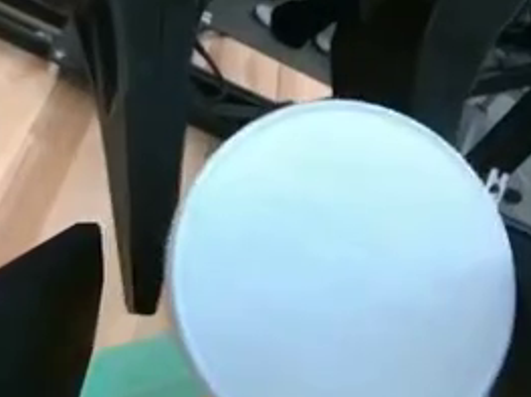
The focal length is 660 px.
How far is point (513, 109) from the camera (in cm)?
60.9
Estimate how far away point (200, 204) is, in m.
0.079
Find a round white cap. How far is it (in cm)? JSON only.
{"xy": [340, 262], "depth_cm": 8.0}
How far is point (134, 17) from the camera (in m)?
0.108
